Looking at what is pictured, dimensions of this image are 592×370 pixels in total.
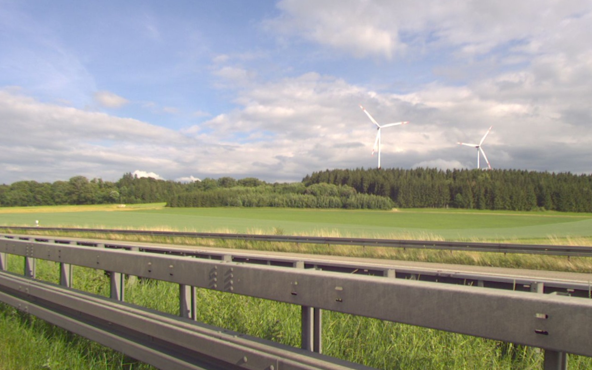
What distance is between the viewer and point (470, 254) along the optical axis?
51.8 ft

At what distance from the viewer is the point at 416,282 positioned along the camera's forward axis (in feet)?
37.8

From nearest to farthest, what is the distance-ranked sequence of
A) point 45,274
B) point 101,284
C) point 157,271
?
point 45,274 < point 101,284 < point 157,271

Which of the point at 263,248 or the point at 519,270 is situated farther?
the point at 263,248

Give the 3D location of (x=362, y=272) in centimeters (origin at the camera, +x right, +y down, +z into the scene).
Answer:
(198, 251, 1359)

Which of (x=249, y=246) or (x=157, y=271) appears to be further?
(x=249, y=246)

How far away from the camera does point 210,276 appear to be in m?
13.2

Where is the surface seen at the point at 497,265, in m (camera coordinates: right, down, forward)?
(6.70, 2.59, 14.89)

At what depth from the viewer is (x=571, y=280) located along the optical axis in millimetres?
11130

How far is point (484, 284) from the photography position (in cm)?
1061

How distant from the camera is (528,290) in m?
9.72

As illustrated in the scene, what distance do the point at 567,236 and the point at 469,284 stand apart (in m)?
5.97

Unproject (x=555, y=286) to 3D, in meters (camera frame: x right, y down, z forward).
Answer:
(6.00, 2.26, 10.24)

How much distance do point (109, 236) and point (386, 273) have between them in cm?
2998

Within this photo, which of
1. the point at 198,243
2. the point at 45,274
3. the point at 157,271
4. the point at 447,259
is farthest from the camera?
the point at 198,243

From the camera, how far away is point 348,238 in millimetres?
20626

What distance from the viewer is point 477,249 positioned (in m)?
15.7

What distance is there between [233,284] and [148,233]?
2237cm

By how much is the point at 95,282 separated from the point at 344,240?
13.3 m

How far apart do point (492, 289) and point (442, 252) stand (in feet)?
23.4

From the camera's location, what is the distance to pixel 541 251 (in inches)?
562

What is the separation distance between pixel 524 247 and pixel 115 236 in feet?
97.5

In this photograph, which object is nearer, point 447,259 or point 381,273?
point 381,273
